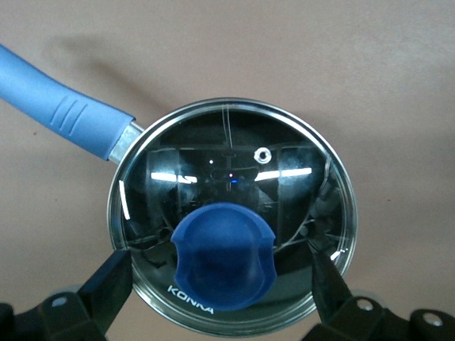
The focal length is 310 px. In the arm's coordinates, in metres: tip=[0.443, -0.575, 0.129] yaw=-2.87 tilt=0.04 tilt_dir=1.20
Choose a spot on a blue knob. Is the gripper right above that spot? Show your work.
Blue knob: pixel (226, 271)
Going straight down, the gripper lands at: (224, 262)
Gap right in the image: about 0.002 m
Gap up in the image: about -0.006 m
Image right, in the arm's axes = (cos(yaw), sin(yaw)) = (cos(-2.87), sin(-2.87)) = (-0.963, -0.268)
Image up, in the arm's axes = (-sin(yaw), cos(yaw)) = (0.268, -0.963)
Move = gap right * image right + gap up * image up = 0.002 * (-0.963, -0.268) + (-0.006) * (0.268, -0.963) = (-0.004, 0.005) m
New position = tip + move = (0.443, -0.575) + (-0.004, 0.005) = (0.439, -0.570) m
Distance to move = sqrt((-0.004)^2 + 0.005^2) = 0.006 m
Lined up (within 0.02 m)? 0.006 < 0.02, so yes
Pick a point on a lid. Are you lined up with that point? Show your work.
Lid: pixel (243, 155)
Going straight down, the gripper lands at: (224, 262)
Gap right in the image: about 0.012 m
Gap up in the image: about 0.057 m
Image right, in the arm's axes = (cos(yaw), sin(yaw)) = (cos(-2.87), sin(-2.87)) = (-0.963, -0.268)
Image up, in the arm's axes = (-sin(yaw), cos(yaw)) = (0.268, -0.963)
Move = gap right * image right + gap up * image up = 0.012 * (-0.963, -0.268) + 0.057 * (0.268, -0.963) = (0.004, -0.058) m
New position = tip + move = (0.443, -0.575) + (0.004, -0.058) = (0.447, -0.633) m
Distance to move = sqrt(0.004^2 + (-0.058)^2) = 0.058 m
Lined up (within 0.02 m)? 0.058 >= 0.02, so no
